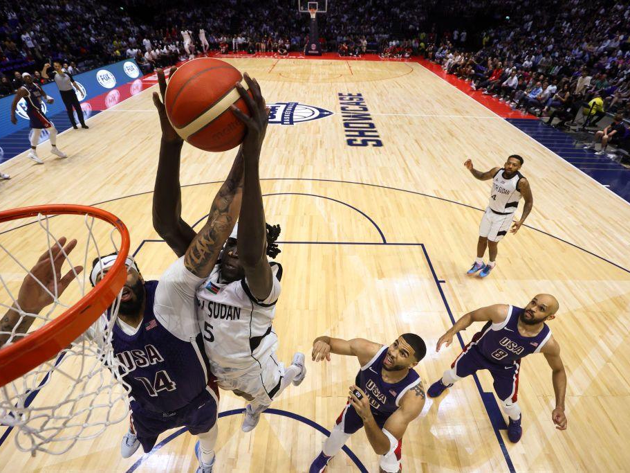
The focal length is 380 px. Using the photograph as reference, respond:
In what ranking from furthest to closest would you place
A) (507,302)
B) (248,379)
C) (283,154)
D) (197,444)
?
1. (283,154)
2. (507,302)
3. (197,444)
4. (248,379)

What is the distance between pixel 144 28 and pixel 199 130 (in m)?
29.7

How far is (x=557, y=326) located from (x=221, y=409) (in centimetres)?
376

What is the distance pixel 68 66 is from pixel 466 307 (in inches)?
567

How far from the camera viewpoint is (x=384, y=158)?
848 cm

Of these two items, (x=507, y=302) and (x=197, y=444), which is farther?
(x=507, y=302)

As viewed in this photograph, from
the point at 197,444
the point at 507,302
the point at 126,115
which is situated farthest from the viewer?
the point at 126,115

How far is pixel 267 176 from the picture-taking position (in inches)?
293

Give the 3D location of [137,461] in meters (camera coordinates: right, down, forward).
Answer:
(-1.36, 1.73, 2.93)

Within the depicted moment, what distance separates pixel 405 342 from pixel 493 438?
159 cm

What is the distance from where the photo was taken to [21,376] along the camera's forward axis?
1.29 meters

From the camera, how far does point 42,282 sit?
5.86 feet

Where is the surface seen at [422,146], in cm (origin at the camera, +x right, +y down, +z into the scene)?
(265, -222, 927)

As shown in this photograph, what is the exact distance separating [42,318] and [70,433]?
1.98 metres

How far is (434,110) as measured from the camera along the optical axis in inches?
485

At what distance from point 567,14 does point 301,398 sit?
84.7 feet

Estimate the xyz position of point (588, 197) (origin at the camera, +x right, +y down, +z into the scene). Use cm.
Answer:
(523, -74, 710)

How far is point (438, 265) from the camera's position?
5.13m

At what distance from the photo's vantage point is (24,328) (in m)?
1.83

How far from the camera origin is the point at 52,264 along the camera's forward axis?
1.80 metres

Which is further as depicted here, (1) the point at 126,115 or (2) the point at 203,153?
(1) the point at 126,115

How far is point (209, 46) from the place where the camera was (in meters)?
23.9

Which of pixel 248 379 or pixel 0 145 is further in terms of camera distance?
pixel 0 145
